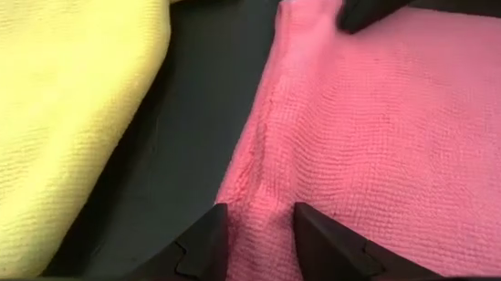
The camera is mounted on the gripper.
After spinning the image a half circle, would the yellow towel at 51,62 lie right or left of centre?
Answer: Right.
To turn away from the pink cloth at 383,137, should the wrist camera pan right or left?
Answer: Left.
Suppose another picture is butted against this photo's right edge. Is the pink cloth at 383,137 nearer that shared border than the opposite edge?
Answer: Yes.
To centre the yellow towel at 51,62 by trimming the frame, which side should I trim, left or right?
Answer: Right.
